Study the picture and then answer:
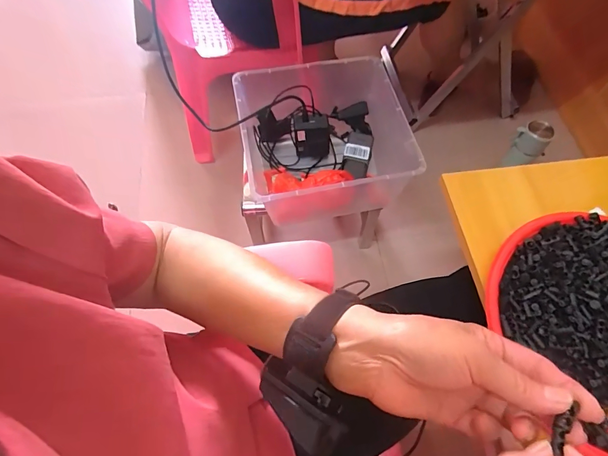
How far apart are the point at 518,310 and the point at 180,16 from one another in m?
0.76

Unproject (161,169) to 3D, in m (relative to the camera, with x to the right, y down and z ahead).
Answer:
(-0.454, -0.188, 1.250)

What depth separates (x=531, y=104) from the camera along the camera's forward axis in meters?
1.24

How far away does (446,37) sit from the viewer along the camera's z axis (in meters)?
1.25

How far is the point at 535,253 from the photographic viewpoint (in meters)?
0.36

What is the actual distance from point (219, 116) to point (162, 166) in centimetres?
36.7

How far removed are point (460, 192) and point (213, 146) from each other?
787mm

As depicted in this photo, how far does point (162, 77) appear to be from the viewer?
3.767 feet

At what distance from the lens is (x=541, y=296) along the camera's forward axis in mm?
341

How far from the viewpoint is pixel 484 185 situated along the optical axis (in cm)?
43.3

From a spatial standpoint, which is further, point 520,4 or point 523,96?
point 523,96

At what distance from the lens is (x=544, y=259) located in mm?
348

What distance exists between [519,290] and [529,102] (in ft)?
3.81

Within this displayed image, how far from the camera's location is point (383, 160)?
810 millimetres

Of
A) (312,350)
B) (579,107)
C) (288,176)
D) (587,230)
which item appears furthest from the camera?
(579,107)

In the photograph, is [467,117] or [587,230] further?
[467,117]

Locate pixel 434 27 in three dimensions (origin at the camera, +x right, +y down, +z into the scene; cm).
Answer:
(42.5, -64.8, 117.7)

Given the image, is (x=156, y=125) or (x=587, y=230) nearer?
(x=587, y=230)

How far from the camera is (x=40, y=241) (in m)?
0.23

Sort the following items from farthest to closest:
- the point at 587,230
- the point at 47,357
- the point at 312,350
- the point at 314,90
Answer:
the point at 314,90, the point at 587,230, the point at 312,350, the point at 47,357

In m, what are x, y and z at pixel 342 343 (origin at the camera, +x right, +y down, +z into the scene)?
(0.025, 0.073, 0.235)

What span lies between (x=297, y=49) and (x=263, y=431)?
715 mm

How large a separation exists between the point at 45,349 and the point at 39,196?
3.33 inches
